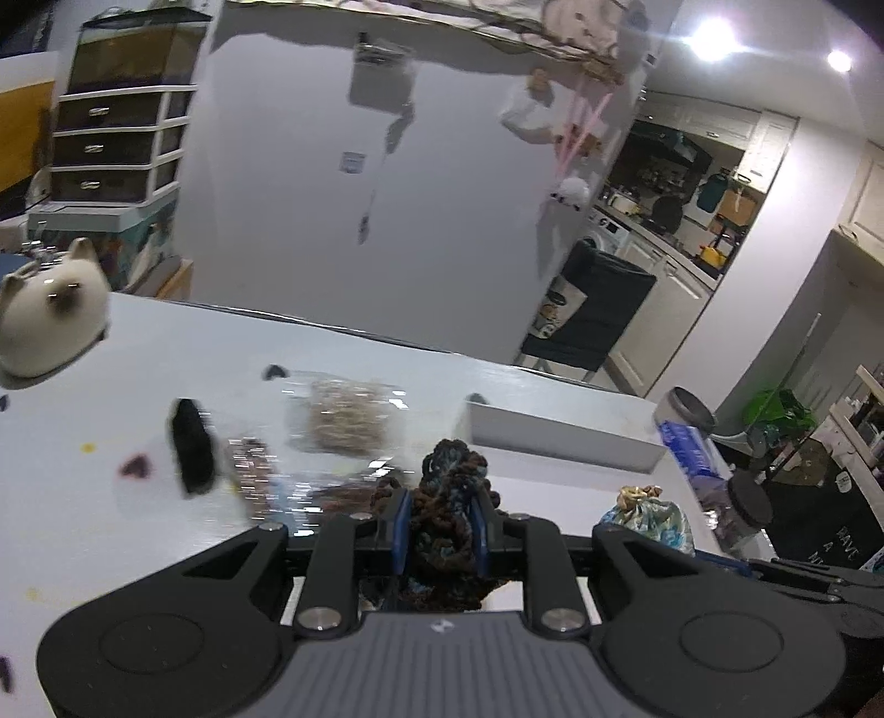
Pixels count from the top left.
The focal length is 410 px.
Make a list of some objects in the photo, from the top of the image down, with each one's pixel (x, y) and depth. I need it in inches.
- black chair: [584, 311], 52.7 in
- jar with dark lid: [679, 405], 24.2 in
- clear plastic snack bag: [325, 413], 15.5 in
- green plastic bag: [790, 418], 53.1 in
- white rectangular box: [484, 425], 18.0 in
- blue packet: [686, 443], 21.1 in
- clear plastic snack bag: [251, 466], 12.7 in
- clear plastic snack bag: [304, 502], 12.2 in
- jar with dark lid: [742, 508], 17.0 in

